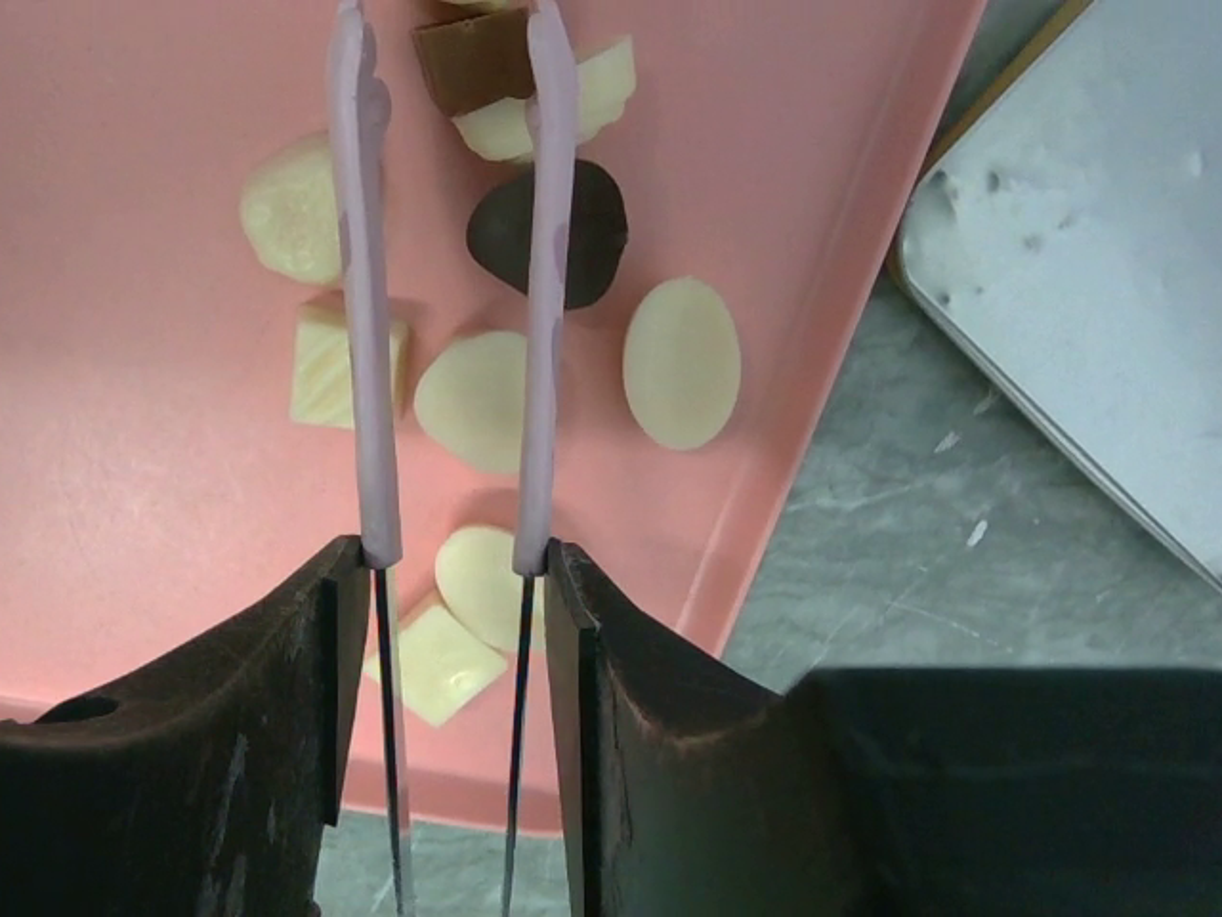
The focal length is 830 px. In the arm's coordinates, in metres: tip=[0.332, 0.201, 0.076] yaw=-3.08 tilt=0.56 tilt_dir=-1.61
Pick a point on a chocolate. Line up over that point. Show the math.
Chocolate: pixel (484, 400)
Where the gripper would land: (452, 453)
Error right in the picture ~ 0.007 m
Error up in the picture ~ 0.018 m
Picture right, in the arm's axes = (cos(yaw), sin(yaw)) = (cos(-3.08), sin(-3.08)) = (-0.998, -0.062)
Picture up, in the arm's axes = (-sin(yaw), cos(yaw)) = (0.062, -0.998)
Move = error right * picture right + error up * picture up = 0.007 * (-0.998, -0.062) + 0.018 * (0.062, -0.998) = (-0.006, -0.018) m
New position = tip + move = (0.332, 0.201) + (-0.006, -0.018) = (0.326, 0.183) m
Length of the move = sqrt((-0.006)**2 + (-0.018)**2) = 0.019 m
Lined up already (within 0.02 m)? 0.019 < 0.02, so yes
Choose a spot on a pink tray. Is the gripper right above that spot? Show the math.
Pink tray: pixel (48, 423)
Where the gripper would land: (452, 453)
Error right in the picture ~ -0.098 m
Error up in the picture ~ 0.010 m
Picture right, in the arm's axes = (cos(yaw), sin(yaw)) = (cos(-3.08), sin(-3.08)) = (-0.998, -0.062)
Picture up, in the arm's axes = (-sin(yaw), cos(yaw)) = (0.062, -0.998)
Move = error right * picture right + error up * picture up = -0.098 * (-0.998, -0.062) + 0.010 * (0.062, -0.998) = (0.098, -0.004) m
New position = tip + move = (0.332, 0.201) + (0.098, -0.004) = (0.430, 0.197) m
Length of the move = sqrt(0.098**2 + (-0.004)**2) = 0.098 m
Lined up (within 0.02 m)? 0.098 >= 0.02, so no
